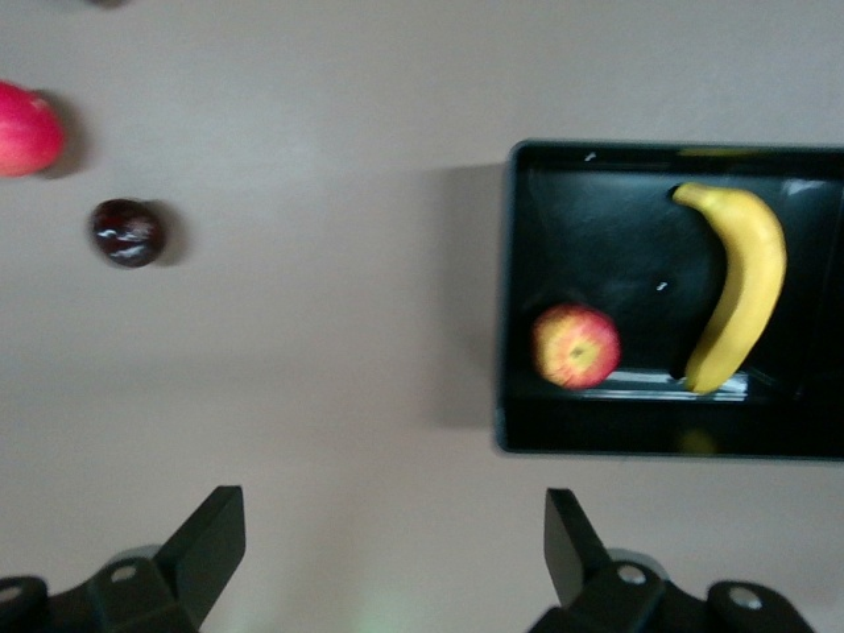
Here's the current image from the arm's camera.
If I want a cropped picture showing the apple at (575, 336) without the banana, should I cut from the left or right side?
=> right
Suppose the image is rotated 180 degrees. Which of the banana or the apple would end up nearer the bottom edge?
=> the banana
Cutting a strip off one side of this photo to lose the apple but keep the banana, which side should I cut, right or left?
=> left
Which of the banana or the apple has the larger y coordinate if y increases downward in the image?
=> the apple
